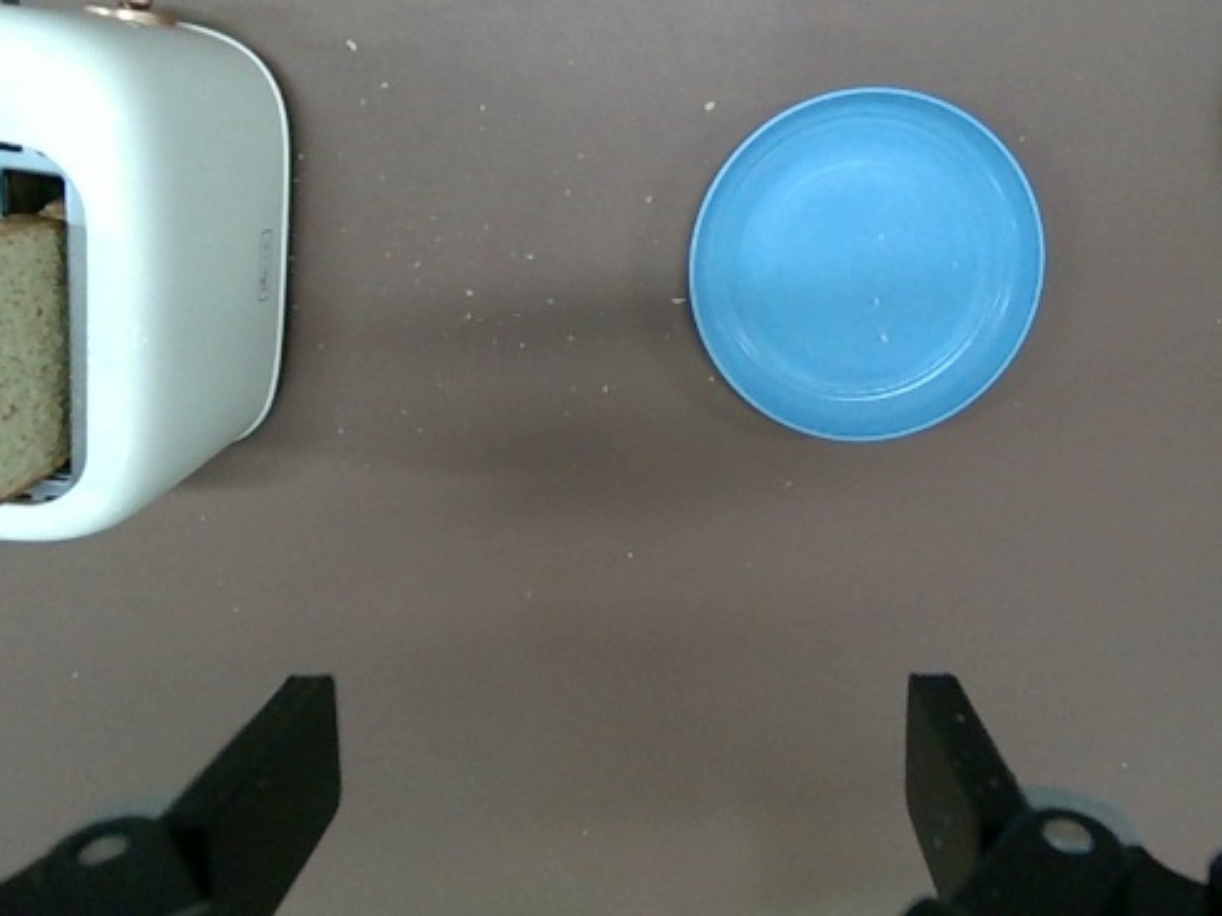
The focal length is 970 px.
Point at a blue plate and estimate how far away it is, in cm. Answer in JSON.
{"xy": [869, 237], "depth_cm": 54.8}
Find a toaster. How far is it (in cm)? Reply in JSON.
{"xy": [118, 108], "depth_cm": 37.3}
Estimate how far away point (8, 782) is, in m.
0.616
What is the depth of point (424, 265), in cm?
54.8
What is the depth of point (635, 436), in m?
0.577
